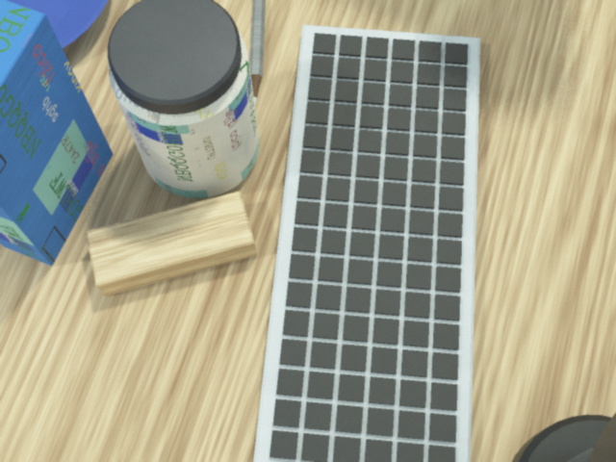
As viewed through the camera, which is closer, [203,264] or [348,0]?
[203,264]

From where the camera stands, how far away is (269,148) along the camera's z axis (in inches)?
24.18

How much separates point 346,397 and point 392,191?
0.468ft

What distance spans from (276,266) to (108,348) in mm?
121

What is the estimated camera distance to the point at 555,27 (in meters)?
0.649

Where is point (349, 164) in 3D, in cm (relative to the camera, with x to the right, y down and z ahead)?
(2.8, -4.5, 59.0)

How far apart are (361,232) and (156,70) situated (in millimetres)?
173

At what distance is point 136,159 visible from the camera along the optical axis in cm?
61.2

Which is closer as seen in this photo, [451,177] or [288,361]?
[288,361]

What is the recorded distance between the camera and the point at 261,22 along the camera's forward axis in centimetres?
64.2

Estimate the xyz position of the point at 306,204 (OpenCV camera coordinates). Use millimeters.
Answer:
(-1, -18, 580)

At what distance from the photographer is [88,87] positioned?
63.4cm

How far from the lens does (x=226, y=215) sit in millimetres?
568

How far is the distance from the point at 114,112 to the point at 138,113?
0.444 feet

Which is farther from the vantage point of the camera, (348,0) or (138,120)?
(348,0)

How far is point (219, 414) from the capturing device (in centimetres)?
54.6

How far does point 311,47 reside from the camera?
0.628 metres
